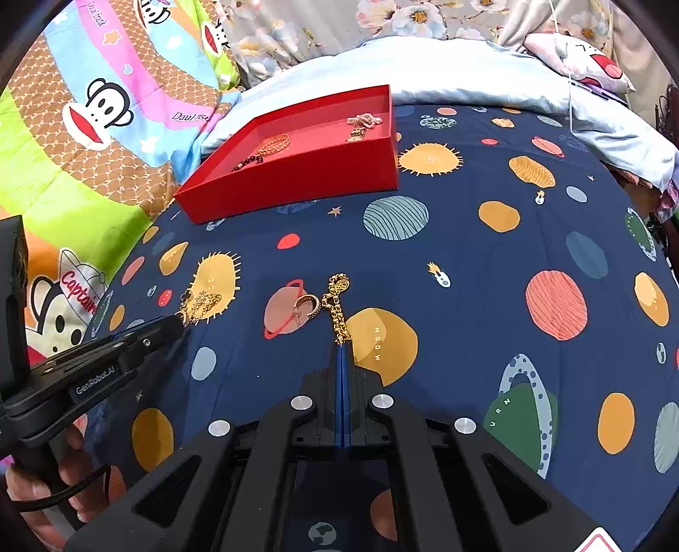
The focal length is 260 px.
distance camera the point at [239, 375]
(in inches) A rough figure will do. Tell me briefly.
=> 6 in or so.
How do the point at [199, 259] and the point at [505, 350] compare, which is closer to the camera? Tell me briefly.
=> The point at [505, 350] is closest.
Please report the distance between the lens and the point at [320, 414]. (in inches) A rough figure will do. Tell me briefly.
=> It's about 3 in away.
how far away is the point at [204, 156] from the point at [320, 414]
(in inches) A rough figure will do. Tell me briefly.
=> Straight line: 23 in.
In terms of depth, which comes first from the camera: the point at [204, 156] or the point at [394, 207]? Tell me briefly.
=> Looks like the point at [394, 207].
need distance the point at [199, 259] to the point at [239, 375]
(in inches) A rough figure will do. Tell me briefly.
=> It comes to 6 in.
Tell me how far into the scene the point at [340, 512] sits, measured from the camera. (in inches) A rough figure will do. Tell me briefly.
=> The point at [340, 512] sits about 4 in away.
How far do you reckon the point at [505, 350] is from the point at [340, 512]? (in inches) A rough figure will do. Tell me briefly.
=> The distance is about 5 in.
